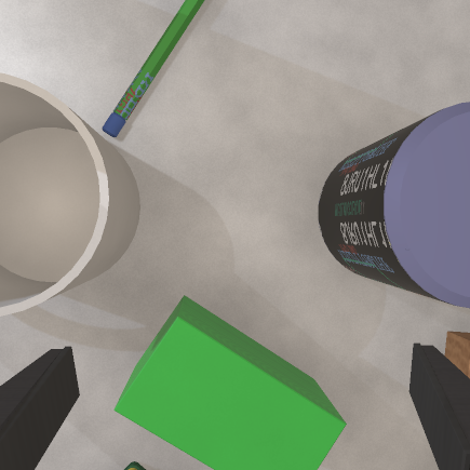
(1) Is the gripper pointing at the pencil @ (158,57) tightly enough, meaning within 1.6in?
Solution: No.
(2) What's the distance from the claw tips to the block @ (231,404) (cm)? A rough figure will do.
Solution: 9cm.
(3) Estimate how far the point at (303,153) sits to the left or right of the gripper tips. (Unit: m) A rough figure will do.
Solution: 0.02m to the right.
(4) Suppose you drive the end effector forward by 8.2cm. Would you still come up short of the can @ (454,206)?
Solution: No.
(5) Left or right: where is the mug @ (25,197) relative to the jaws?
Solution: Left.
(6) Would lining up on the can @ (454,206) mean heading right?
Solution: Yes.
